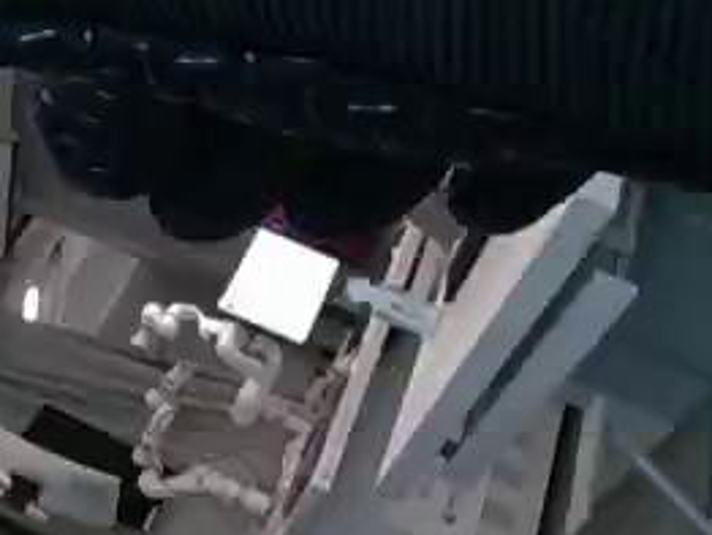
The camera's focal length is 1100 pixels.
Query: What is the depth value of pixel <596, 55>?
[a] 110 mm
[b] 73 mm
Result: [b]
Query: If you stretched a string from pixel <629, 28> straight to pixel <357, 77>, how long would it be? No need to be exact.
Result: 18 mm
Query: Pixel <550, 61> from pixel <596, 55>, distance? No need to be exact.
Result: 3 mm
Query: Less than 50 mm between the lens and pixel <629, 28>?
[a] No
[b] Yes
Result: [a]
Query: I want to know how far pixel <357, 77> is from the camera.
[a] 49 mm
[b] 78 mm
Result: [b]
